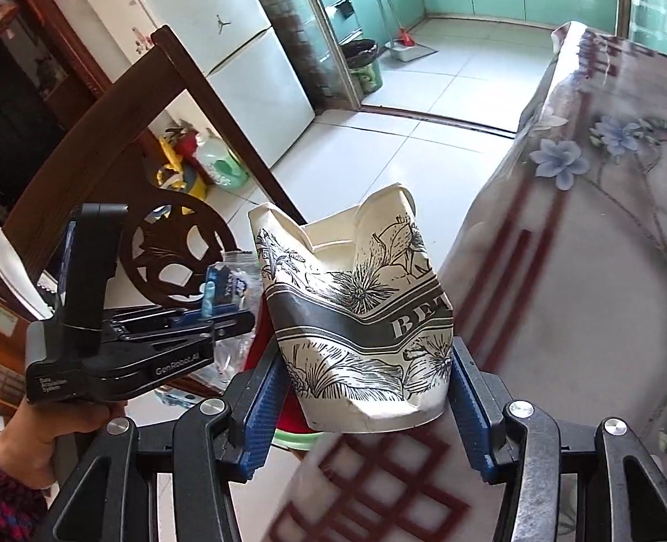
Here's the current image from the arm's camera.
The surface at 269,431 has a depth from the camera of 8.8cm.
From the surface at 509,170 to the surface at 269,431 it is 28.1cm.
The surface at 127,140 lies at roughly 35.1cm from the camera.
The distance from the camera to the surface at 509,58 comes out to 146.2cm.
The Euclidean distance from the surface at 509,58 to the surface at 491,63 measures 13.5cm.
